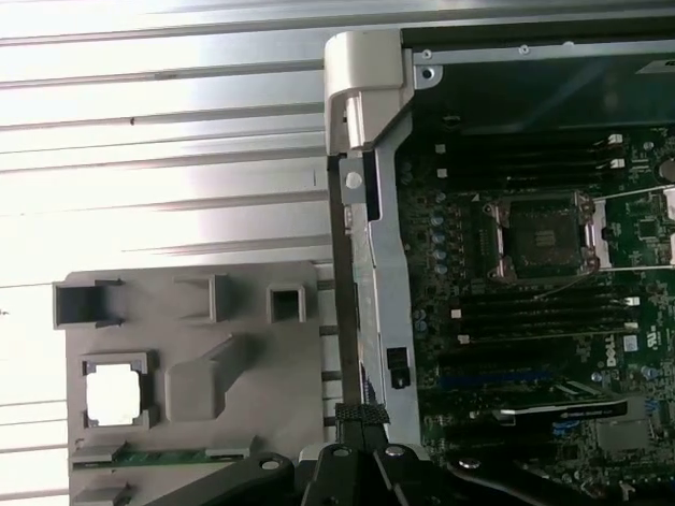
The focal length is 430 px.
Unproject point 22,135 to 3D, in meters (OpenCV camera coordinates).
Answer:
(-0.280, -0.104, 0.373)

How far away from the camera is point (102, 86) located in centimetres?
37.7

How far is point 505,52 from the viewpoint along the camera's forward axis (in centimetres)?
21.6

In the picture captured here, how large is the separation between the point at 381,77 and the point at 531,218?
216 millimetres

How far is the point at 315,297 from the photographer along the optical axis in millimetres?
367

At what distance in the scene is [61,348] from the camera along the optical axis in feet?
1.190

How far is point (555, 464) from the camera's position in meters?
0.351

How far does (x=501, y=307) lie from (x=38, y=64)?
45.9cm

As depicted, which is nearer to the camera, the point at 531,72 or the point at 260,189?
the point at 531,72

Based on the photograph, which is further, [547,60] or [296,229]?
[296,229]

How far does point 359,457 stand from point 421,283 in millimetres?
258

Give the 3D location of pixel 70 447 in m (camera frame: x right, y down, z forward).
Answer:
(-0.227, 0.165, 0.353)

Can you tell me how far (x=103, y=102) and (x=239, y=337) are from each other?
0.242 meters

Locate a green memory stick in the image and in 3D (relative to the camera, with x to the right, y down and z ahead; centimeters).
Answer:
(162, 456), at (-14.5, 16.8, 34.6)

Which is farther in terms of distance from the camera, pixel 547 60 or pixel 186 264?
pixel 186 264

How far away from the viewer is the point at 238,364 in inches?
12.53

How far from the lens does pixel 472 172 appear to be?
365mm

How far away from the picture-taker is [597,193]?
0.367 meters
